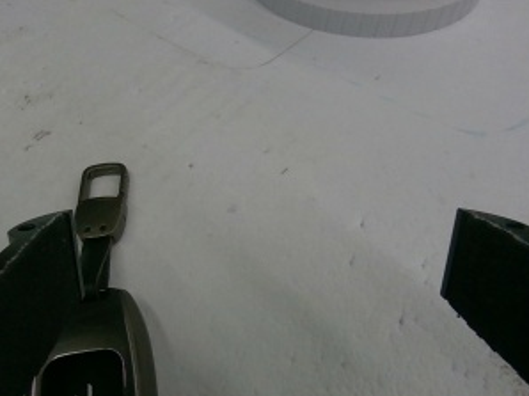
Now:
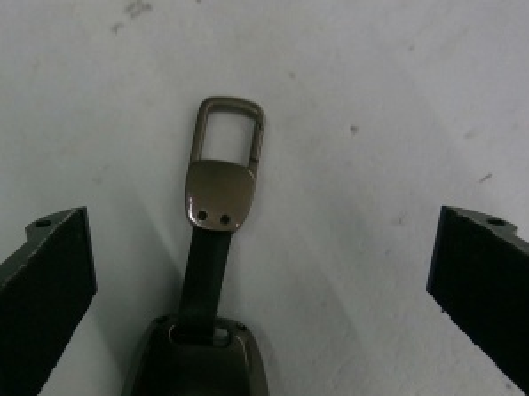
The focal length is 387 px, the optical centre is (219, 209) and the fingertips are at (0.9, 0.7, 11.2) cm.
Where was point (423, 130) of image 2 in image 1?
[236, 156]
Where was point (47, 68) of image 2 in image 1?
out of view
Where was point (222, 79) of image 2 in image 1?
[99, 158]
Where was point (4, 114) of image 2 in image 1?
out of view
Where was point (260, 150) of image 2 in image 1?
[126, 188]
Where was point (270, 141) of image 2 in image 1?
[135, 184]
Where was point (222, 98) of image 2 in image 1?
[98, 165]
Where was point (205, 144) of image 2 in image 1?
[89, 195]
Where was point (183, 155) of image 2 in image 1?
[74, 203]
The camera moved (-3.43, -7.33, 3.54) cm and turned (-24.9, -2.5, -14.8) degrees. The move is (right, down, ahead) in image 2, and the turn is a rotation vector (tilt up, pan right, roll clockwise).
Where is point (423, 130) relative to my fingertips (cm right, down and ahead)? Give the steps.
Match in image 1: (236, 156)
Lens distortion: small
With the camera's turn undone = (236, 156) rotated by (24.9, 2.5, 14.8) degrees = (297, -28)
Parallax in y = -28 - 130 = -158 px
Pixels from centre = -28 - 209 = -237 px
Depth = (focal length * move down - pixels from centre * move ahead) / parallax = (387 * (-7.33) - (-237) * 3.54) / (-158) = (-2836.71 - (-838.98)) / (-158) = -1997.73 / (-158) = 12.6 cm
Right of the camera = (x - centre x) * depth / focal length = (423 - 219) * 12.6 / 387 = 6.6 cm
Down from the camera = (y - centre y) * depth / focal length = (130 - 209) * 12.6 / 387 = -2.6 cm
From the fingertips = (right, down, depth) - fingertips = (6.6, -2.6, 12.6) - (0.9, 0.7, 11.2) = (5.7, -3.3, 1.4) cm
Would closing now pinch that exact spot? no
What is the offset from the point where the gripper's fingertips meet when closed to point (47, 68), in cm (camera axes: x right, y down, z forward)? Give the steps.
Match in image 1: out of view, so can't triangulate
Depth by eye: about 12.7 cm
Right of the camera = (x - centre x) * depth / focal length = (47 - 219) * 12.7 / 387 = -5.6 cm
Down from the camera = (y - centre y) * depth / focal length = (68 - 209) * 12.7 / 387 = -4.6 cm
From the fingertips = (right, down, depth) - fingertips = (-5.6, -4.6, 12.7) - (0.9, 0.7, 11.2) = (-6.5, -5.3, 1.5) cm
Would closing now pinch that exact spot? no
